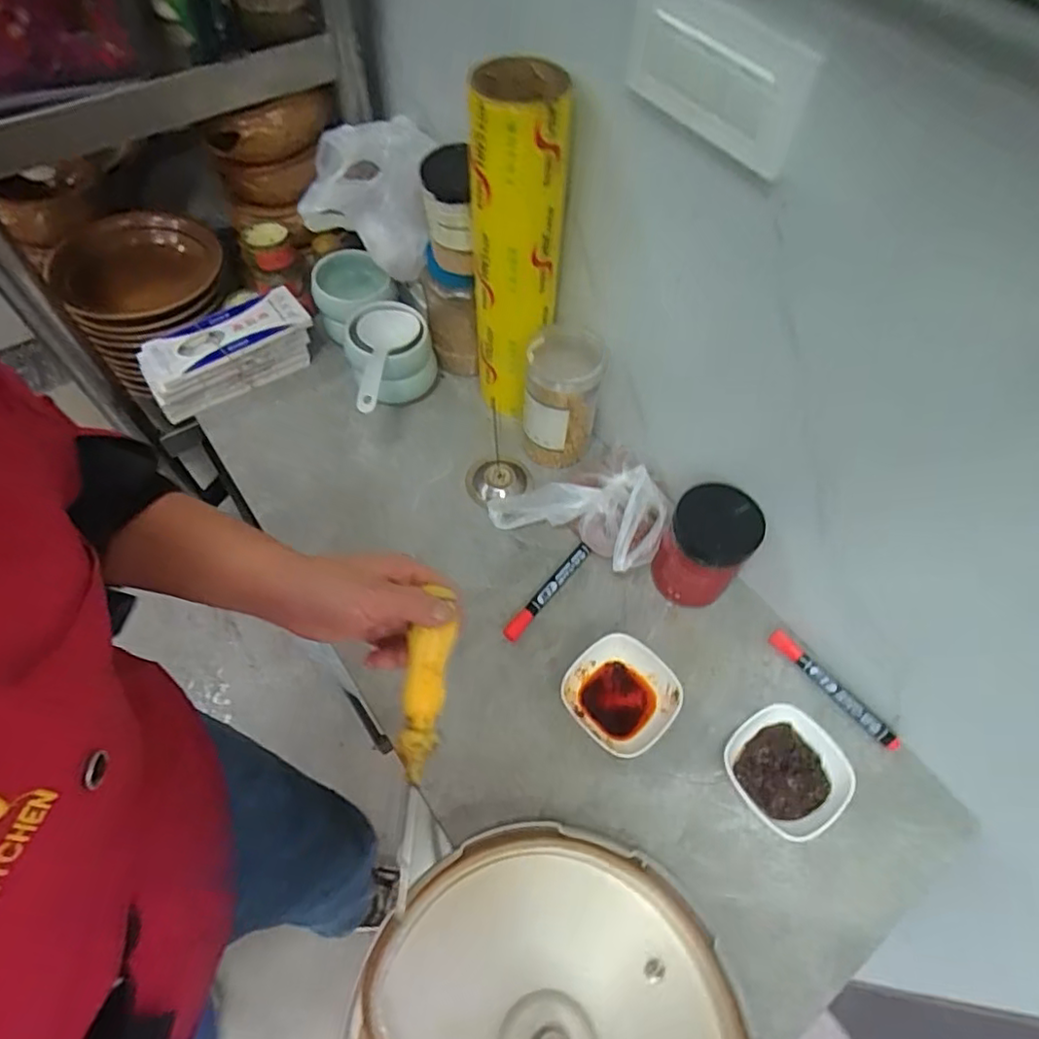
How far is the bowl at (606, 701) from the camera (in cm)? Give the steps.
Edge pixels: (581, 653), (663, 736)
True span ≈ 11.0 cm
Span in pixels = sqrt((663 - 581)^2 + (736 - 653)^2) = 117 px
Focal length ≈ 620 px
Depth = focal length * true span / span in pixels = 620 * 11.0 / 117 = 58.3 cm
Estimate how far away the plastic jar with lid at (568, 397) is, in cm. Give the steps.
Edge pixels: (570, 328), (545, 467)
True span ≈ 15.8 cm
Span in pixels = sqrt((570 - 545)^2 + (467 - 328)^2) = 141 px
Depth = focal length * true span / span in pixels = 620 * 15.8 / 141 = 69.5 cm
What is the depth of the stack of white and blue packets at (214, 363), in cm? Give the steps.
Edge pixels: (148, 387), (311, 317)
True span ≈ 22.5 cm
Span in pixels = sqrt((311 - 148)^2 + (387 - 317)^2) = 177 px
Depth = focal length * true span / span in pixels = 620 * 22.5 / 177 = 78.8 cm
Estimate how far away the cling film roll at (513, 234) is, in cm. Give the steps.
Edge pixels: (520, 55), (520, 416)
True span ≈ 37.2 cm
Span in pixels = 416 - 55 = 361 px
Depth = focal length * true span / span in pixels = 620 * 37.2 / 361 = 63.9 cm
